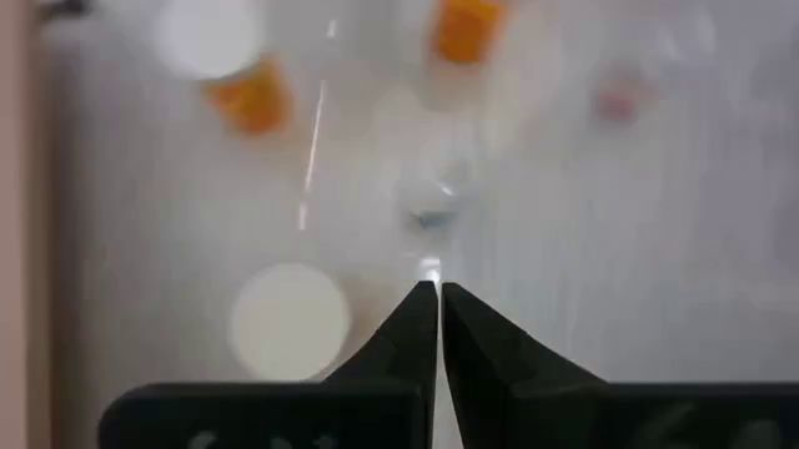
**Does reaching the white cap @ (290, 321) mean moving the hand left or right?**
Easy: left.

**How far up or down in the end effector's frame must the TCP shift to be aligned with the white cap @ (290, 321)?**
Move the gripper 31 millimetres down.

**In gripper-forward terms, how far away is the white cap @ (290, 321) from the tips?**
Around 37 millimetres forward.

